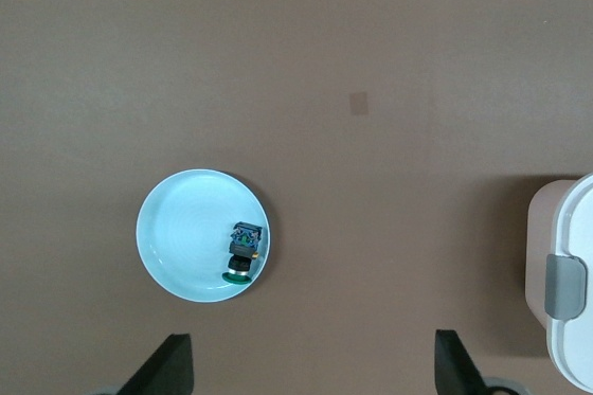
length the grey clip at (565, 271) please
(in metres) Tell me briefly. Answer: About 0.063 m, I think.
